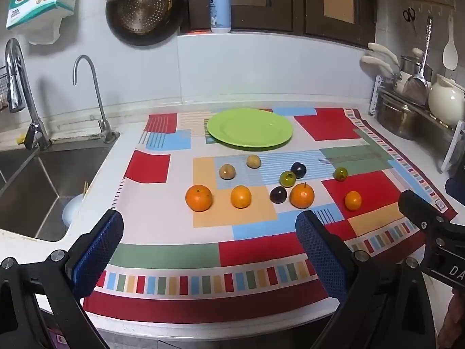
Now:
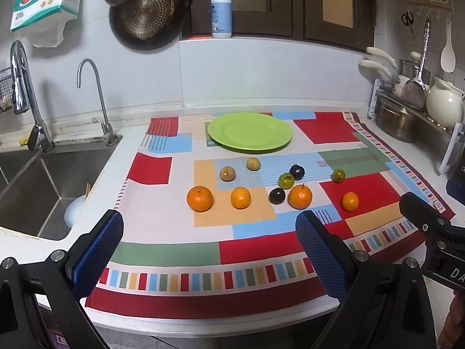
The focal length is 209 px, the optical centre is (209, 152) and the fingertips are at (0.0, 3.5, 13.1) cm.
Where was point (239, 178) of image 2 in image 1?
[239, 176]
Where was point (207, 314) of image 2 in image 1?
[206, 318]
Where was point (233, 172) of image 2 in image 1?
[233, 170]
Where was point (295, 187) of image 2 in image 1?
[296, 186]
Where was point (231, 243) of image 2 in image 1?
[231, 245]
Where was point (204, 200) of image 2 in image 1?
[204, 200]
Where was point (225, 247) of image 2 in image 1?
[224, 248]
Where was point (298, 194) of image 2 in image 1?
[300, 193]
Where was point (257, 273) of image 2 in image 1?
[258, 275]
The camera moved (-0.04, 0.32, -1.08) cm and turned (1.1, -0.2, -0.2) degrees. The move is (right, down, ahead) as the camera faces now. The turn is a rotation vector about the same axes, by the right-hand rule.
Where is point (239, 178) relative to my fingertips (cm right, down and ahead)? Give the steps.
Match in image 1: (239, 176)
Lens distortion: small
With the camera's turn undone = (239, 176) rotated by (-1.1, 0.2, 0.2) degrees = (240, 180)
Shift in y = 180 - 178 = 2 px, too small to triangulate
Depth ≈ 39.1 cm
Right of the camera = (x - centre x) × depth / focal length = (239 - 209) × 39.1 / 209 = 5.6 cm
Down from the camera = (y - centre y) × depth / focal length = (178 - 152) × 39.1 / 209 = 4.9 cm
From the fingertips = (right, down, depth) - fingertips = (5.6, 4.9, 39.1) - (0.0, 3.5, 13.1) = (5.6, 1.4, 26.0) cm
Between the fingers? no
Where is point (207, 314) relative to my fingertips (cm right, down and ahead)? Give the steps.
Match in image 1: (206, 318)
Lens distortion: too large to triangulate
Depth ≈ 18.0 cm
Right of the camera ≈ -0.2 cm
Down from the camera ≈ 17.9 cm
From the fingertips = (right, down, depth) - fingertips = (-0.2, 17.9, 18.0) - (0.0, 3.5, 13.1) = (-0.2, 14.4, 4.9) cm
Between the fingers? no
